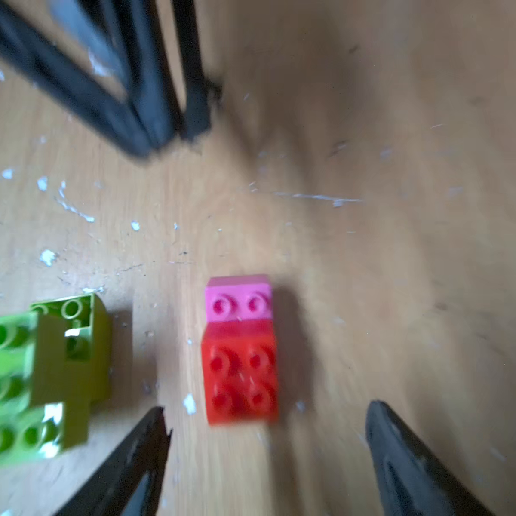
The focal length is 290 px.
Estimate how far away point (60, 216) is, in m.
0.178
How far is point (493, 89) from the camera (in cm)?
22.4
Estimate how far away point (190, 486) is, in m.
0.134
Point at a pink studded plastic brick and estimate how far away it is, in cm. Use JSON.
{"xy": [237, 296], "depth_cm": 14.3}
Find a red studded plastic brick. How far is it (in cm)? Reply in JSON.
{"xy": [237, 342], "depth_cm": 12.7}
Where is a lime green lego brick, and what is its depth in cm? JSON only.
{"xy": [28, 436], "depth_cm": 10.5}
